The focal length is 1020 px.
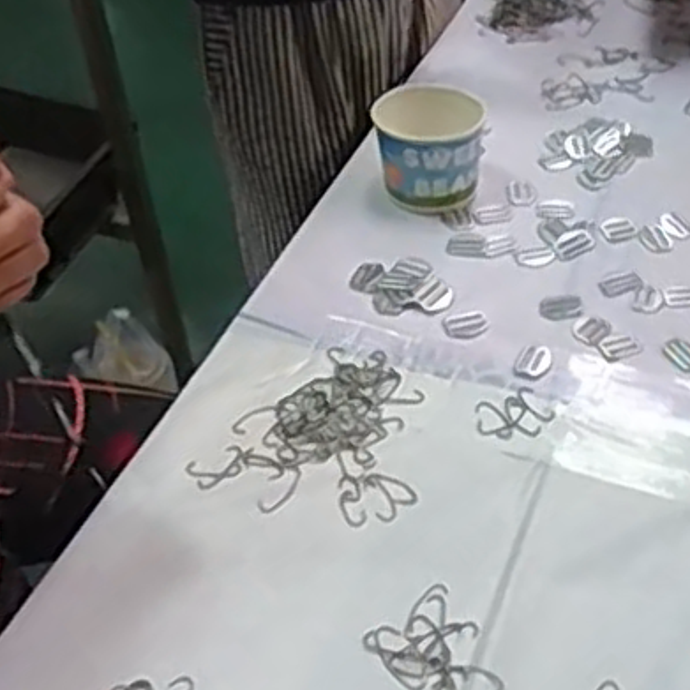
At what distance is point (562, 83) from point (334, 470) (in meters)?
0.564

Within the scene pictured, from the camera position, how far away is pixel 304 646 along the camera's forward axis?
1.918 ft

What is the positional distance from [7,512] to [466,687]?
43.2 centimetres

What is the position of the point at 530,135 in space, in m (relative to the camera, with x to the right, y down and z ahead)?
(0.181, -0.203, 0.969)

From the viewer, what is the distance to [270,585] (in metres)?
0.619

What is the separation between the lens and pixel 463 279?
2.684ft

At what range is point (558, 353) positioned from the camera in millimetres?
742

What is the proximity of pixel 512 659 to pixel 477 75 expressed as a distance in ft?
2.267

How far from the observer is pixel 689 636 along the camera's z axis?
0.564 m

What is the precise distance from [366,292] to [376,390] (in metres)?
0.108

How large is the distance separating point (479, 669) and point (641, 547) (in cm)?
13.2

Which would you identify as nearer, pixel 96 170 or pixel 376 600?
pixel 376 600

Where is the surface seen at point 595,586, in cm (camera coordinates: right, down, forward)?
(15.1, 14.6, 59.2)

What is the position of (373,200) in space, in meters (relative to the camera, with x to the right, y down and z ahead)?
(0.028, -0.125, 0.895)

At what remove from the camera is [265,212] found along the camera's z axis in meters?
1.194

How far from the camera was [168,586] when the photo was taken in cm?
62.6

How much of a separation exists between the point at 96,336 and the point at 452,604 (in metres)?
1.257

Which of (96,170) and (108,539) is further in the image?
(96,170)

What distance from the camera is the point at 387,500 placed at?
65.7 cm

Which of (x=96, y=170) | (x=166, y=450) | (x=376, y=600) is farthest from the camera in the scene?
(x=96, y=170)

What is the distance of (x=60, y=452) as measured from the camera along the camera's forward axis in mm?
886

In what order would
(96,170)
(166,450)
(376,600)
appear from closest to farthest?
(376,600) → (166,450) → (96,170)
